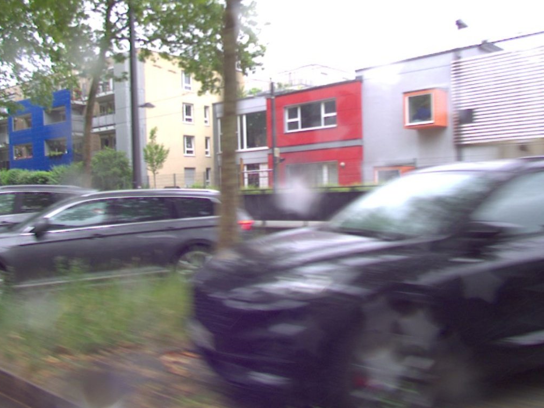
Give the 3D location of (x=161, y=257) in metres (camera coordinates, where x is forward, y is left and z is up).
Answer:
(7.32, 1.52, -0.72)

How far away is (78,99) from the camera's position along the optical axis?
47.3 meters

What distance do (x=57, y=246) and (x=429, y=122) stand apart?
2228cm

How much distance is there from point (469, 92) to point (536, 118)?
10.8 ft

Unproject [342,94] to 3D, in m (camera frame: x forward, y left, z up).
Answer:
(29.97, -3.93, 5.94)

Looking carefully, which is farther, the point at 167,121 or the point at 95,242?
the point at 167,121

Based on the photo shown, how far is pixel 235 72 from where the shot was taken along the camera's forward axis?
6.15 metres

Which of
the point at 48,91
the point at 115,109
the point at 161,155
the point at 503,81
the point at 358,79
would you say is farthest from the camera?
the point at 115,109

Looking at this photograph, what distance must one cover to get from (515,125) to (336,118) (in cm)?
958

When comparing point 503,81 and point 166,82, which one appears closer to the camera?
point 503,81

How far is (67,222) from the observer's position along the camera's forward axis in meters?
6.98

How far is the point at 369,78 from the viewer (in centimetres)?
2942

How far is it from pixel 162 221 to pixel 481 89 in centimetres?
2161

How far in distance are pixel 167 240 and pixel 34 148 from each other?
156ft

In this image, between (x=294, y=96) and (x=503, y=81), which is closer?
(x=503, y=81)

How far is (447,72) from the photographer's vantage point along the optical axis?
26386mm

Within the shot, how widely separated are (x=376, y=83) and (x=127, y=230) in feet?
79.1

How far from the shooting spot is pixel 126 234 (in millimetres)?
7160

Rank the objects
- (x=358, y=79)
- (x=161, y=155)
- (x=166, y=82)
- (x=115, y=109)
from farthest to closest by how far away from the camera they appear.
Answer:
(x=166, y=82) → (x=115, y=109) → (x=161, y=155) → (x=358, y=79)

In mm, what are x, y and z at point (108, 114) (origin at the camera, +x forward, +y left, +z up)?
(42572, 13091, 6961)

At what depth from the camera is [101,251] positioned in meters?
7.08

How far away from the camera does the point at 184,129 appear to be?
4629cm

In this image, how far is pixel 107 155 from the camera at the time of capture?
36543mm
